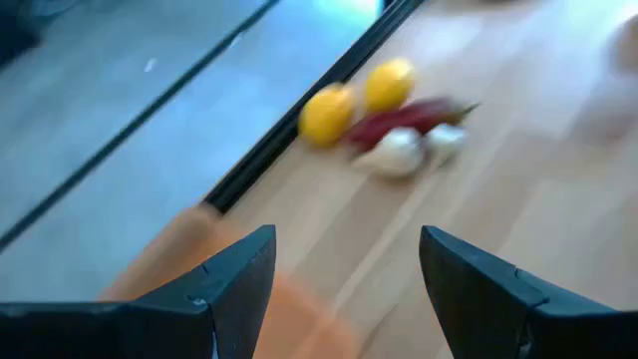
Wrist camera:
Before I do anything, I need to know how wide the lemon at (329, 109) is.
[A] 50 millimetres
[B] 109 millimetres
[A]
